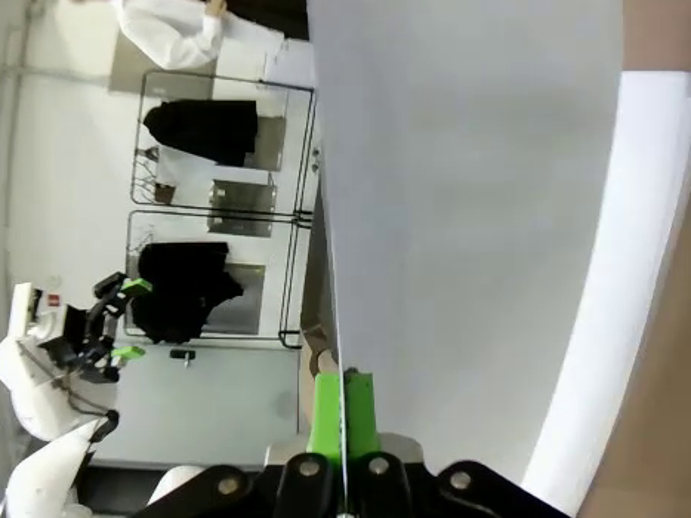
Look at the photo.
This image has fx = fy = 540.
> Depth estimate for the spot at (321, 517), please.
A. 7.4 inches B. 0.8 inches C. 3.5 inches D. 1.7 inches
C
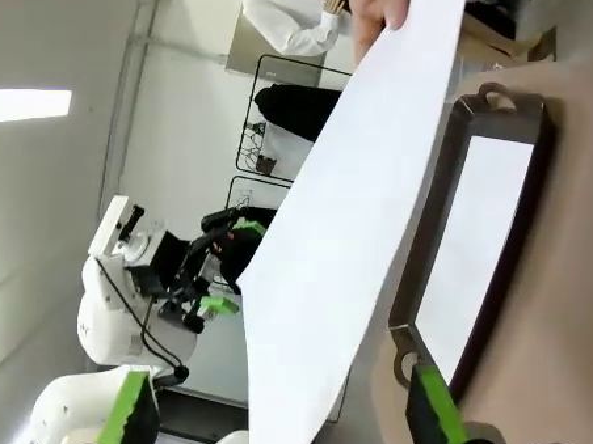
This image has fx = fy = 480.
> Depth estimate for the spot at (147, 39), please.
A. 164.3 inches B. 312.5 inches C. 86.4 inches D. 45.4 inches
A
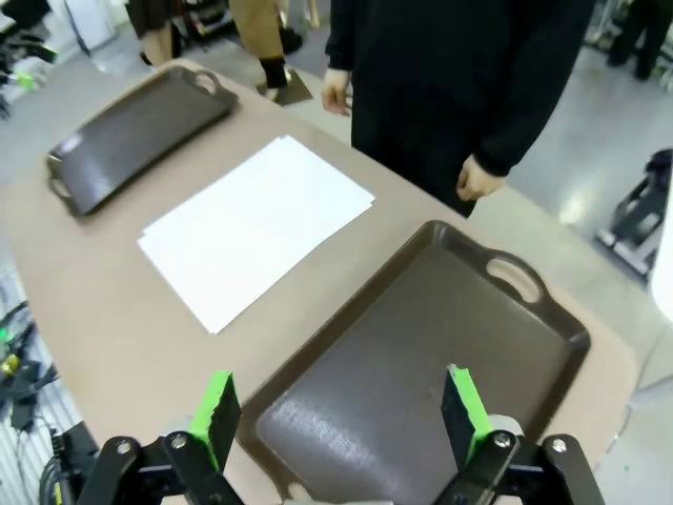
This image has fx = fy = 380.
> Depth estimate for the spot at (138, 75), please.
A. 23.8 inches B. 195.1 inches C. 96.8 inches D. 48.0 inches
C
